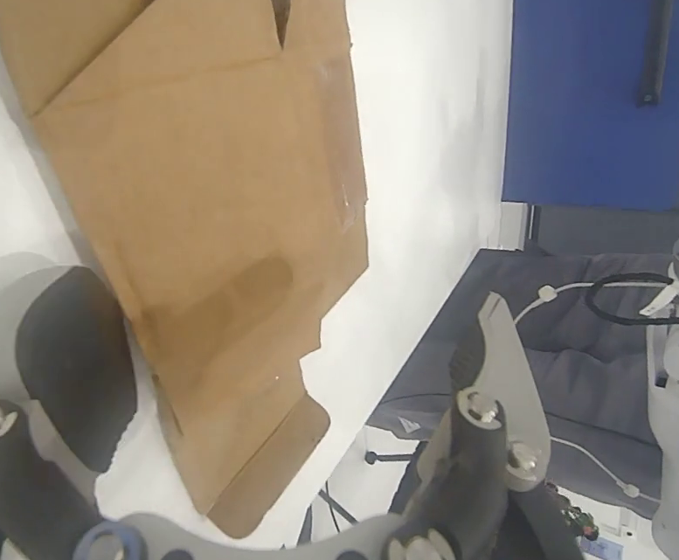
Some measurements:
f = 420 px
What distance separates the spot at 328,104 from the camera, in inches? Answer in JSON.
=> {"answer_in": 7.3}
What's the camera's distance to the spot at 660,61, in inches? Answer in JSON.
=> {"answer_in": 19.5}
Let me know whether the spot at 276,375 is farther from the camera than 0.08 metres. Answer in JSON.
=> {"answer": true}
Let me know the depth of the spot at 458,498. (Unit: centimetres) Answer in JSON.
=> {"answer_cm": 7.2}
